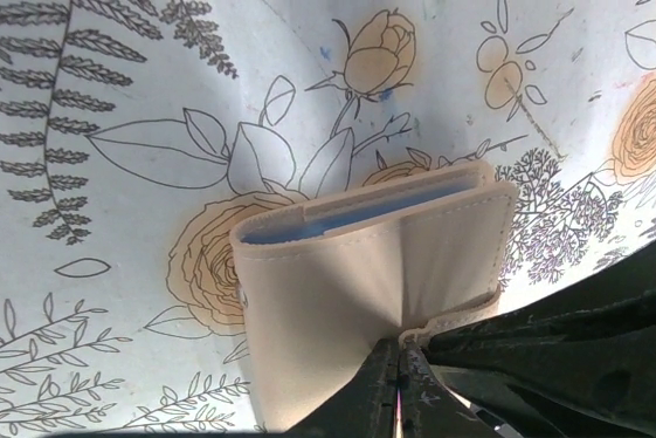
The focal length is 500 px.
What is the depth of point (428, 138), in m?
0.130
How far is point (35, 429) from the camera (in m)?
0.118
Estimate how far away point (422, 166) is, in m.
0.134
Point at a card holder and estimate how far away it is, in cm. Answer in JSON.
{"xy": [366, 264], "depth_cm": 12.5}
